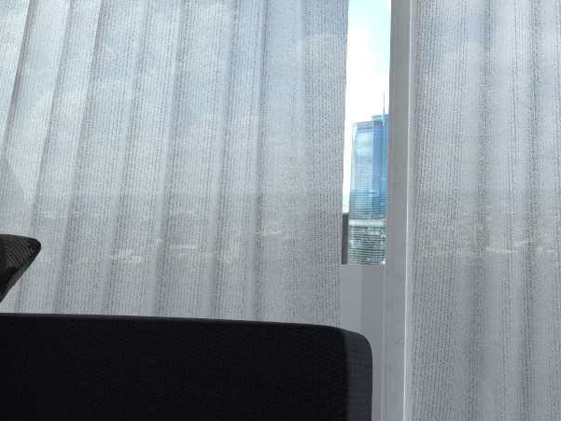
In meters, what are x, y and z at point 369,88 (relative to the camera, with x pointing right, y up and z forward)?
(0.23, 0.32, 2.14)

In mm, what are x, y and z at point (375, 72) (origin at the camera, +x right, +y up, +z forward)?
(251, 363, 2143)

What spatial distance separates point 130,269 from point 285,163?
482 mm

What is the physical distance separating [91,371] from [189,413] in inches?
7.4

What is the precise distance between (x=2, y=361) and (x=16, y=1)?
1386 mm

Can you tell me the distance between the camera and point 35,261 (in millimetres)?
2222

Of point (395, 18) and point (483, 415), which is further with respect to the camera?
point (395, 18)

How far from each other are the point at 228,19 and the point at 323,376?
126 cm

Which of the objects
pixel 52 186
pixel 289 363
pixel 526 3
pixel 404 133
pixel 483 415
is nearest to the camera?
pixel 289 363

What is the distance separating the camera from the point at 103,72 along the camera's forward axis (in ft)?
7.39

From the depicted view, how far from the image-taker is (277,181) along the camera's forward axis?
204 cm

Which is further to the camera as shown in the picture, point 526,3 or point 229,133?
point 229,133

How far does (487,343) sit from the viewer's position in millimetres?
1744

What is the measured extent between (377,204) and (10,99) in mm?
1130

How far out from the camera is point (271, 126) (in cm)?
205

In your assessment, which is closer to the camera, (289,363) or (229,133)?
(289,363)

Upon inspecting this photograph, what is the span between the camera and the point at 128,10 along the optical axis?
7.61 ft

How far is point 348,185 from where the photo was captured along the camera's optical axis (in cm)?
210

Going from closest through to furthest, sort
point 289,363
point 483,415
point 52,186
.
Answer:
point 289,363, point 483,415, point 52,186

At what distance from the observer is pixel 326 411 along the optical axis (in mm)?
1234

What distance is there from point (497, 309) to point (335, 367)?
656 millimetres

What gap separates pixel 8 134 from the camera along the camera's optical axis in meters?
2.27

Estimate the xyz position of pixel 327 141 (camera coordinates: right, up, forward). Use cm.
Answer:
(12, 17, 203)
